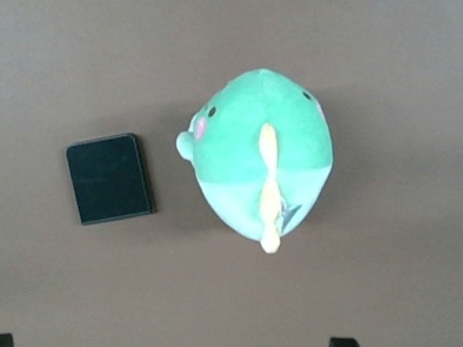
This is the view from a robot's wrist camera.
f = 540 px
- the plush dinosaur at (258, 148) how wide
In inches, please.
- roughly 4.1 inches
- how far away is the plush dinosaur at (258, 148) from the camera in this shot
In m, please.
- roughly 0.359 meters
